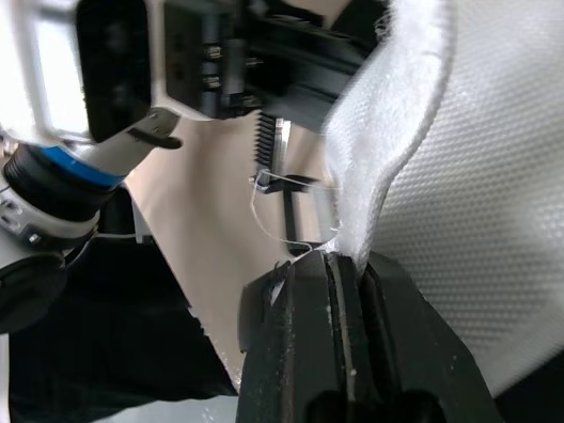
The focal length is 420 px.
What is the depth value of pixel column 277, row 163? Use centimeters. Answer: around 18.6 centimetres
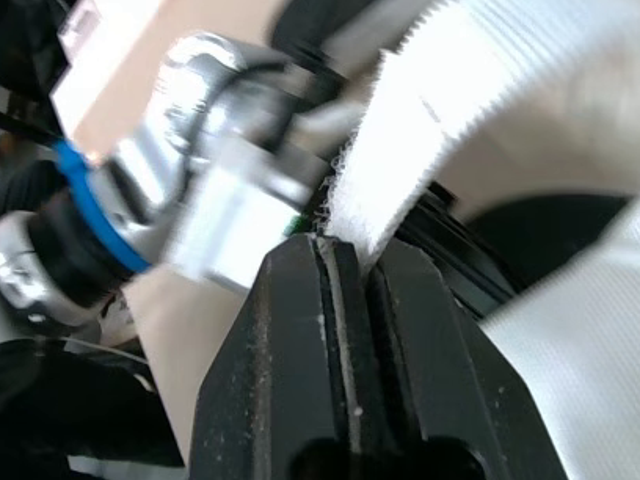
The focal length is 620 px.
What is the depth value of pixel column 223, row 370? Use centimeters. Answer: around 6.6 centimetres
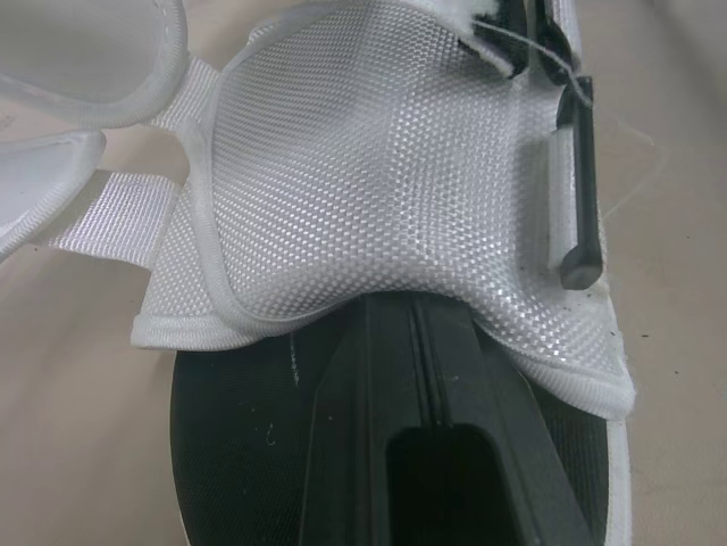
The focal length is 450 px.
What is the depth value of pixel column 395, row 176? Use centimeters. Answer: around 7.9 centimetres
